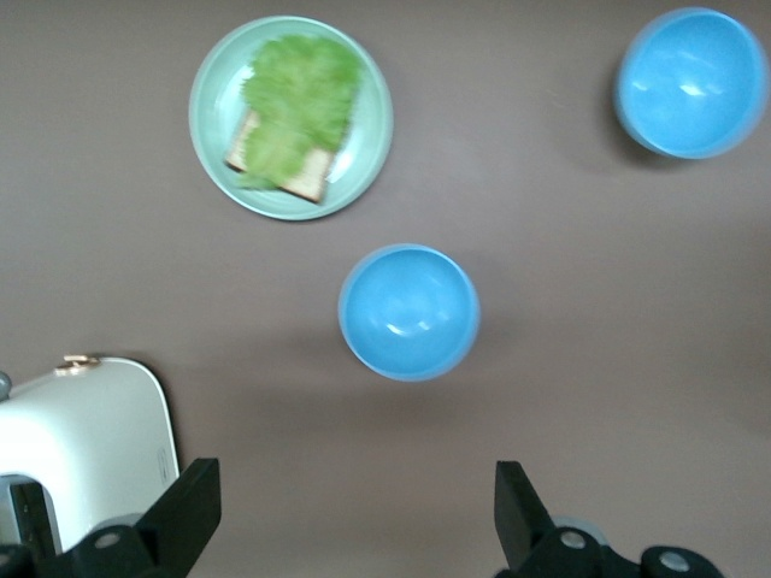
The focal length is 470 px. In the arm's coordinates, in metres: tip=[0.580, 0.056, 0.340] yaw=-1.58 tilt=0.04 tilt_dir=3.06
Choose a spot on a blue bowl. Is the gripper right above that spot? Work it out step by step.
Blue bowl: pixel (407, 310)
Spot straight below the gripper: (380, 310)
Offset right in the picture: about 0.029 m
Offset up in the picture: about -0.001 m
Picture right, in the arm's axes = (cos(yaw), sin(yaw)) = (cos(-1.58), sin(-1.58)) = (-0.009, -1.000)
Picture up, in the arm's axes = (-sin(yaw), cos(yaw)) = (1.000, -0.009)
Move = offset right * picture right + offset up * picture up = 0.029 * (-0.009, -1.000) + (-0.001) * (1.000, -0.009) = (-0.001, -0.029) m
Goal = tip + move = (0.580, 0.056) + (-0.001, -0.029) = (0.579, 0.027) m
Distance to move = sqrt((-0.001)^2 + (-0.029)^2) = 0.029 m
Lined up (within 0.02 m)? 0.029 >= 0.02, so no
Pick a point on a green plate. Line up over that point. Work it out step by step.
Green plate: pixel (218, 107)
Spot straight below the gripper: (380, 310)
Offset right in the picture: about -0.164 m
Offset up in the picture: about 0.213 m
Picture right, in the arm's axes = (cos(yaw), sin(yaw)) = (cos(-1.58), sin(-1.58)) = (-0.009, -1.000)
Picture up, in the arm's axes = (-sin(yaw), cos(yaw)) = (1.000, -0.009)
Move = offset right * picture right + offset up * picture up = -0.164 * (-0.009, -1.000) + 0.213 * (1.000, -0.009) = (0.214, 0.162) m
Goal = tip + move = (0.580, 0.056) + (0.214, 0.162) = (0.794, 0.218) m
Distance to move = sqrt(0.214^2 + 0.162^2) = 0.268 m
Lined up already (within 0.02 m)? 0.268 >= 0.02, so no
